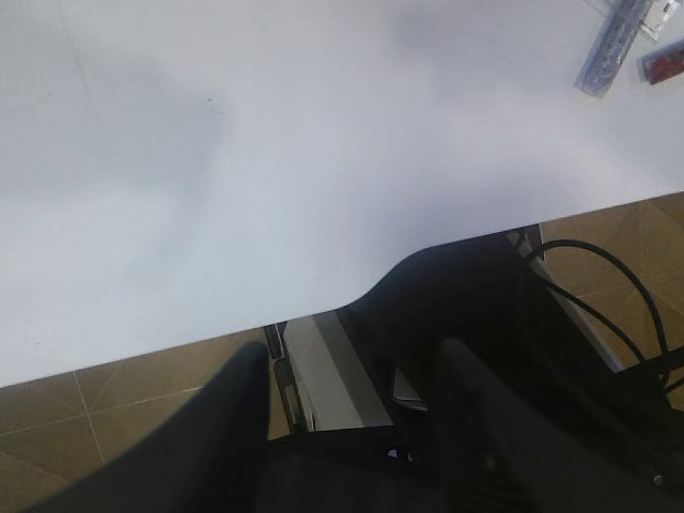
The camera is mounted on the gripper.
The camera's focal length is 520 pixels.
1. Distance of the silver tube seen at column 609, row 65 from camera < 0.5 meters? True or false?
True
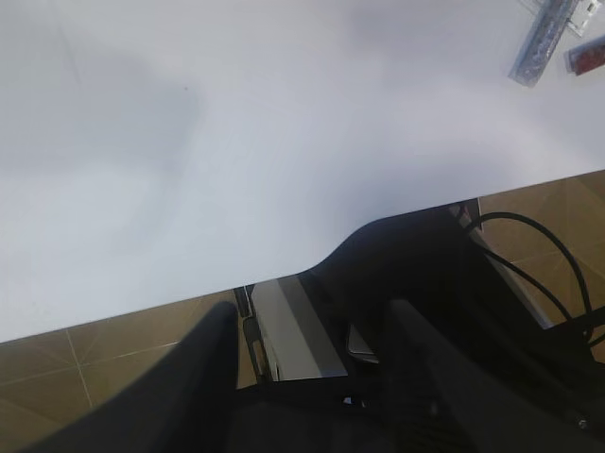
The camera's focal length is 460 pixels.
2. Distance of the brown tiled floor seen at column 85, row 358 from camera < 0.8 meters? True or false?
False
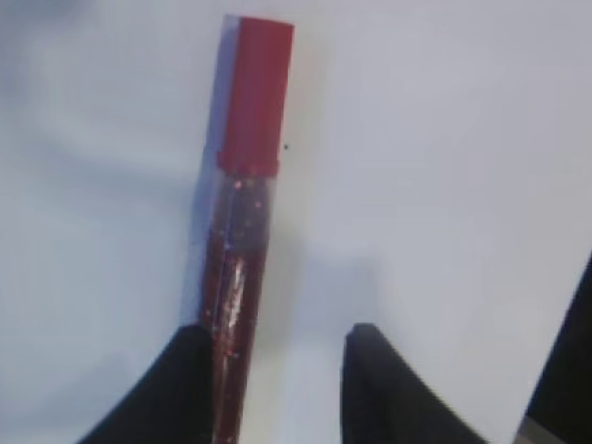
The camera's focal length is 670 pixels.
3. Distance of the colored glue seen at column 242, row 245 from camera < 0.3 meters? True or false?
True
